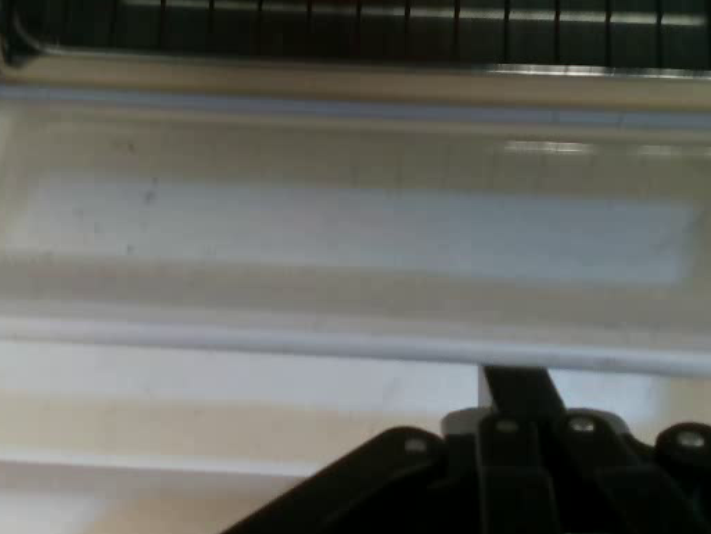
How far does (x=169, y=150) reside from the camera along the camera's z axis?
0.431m

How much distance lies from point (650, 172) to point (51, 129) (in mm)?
304

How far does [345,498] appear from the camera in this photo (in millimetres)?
119

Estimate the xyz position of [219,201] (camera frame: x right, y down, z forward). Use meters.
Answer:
(-0.069, -0.033, 0.423)

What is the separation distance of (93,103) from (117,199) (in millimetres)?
49

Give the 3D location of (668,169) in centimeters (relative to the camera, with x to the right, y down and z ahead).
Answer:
(15.6, -4.8, 41.7)

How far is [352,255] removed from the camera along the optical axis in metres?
0.414

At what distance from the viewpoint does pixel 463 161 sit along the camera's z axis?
424mm

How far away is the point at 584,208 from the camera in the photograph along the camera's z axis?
415mm

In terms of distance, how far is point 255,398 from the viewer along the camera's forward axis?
1.334 feet

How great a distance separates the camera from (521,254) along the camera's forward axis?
1.359 ft

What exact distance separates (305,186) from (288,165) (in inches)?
0.56

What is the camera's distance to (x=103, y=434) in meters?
0.400

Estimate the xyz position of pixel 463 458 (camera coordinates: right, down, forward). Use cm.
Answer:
(1.7, 3.1, 13.5)

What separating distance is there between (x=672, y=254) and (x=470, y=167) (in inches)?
4.19

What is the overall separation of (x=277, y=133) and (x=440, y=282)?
0.374 ft

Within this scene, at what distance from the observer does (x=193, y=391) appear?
0.407 meters

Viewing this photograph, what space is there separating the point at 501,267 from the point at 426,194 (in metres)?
0.052
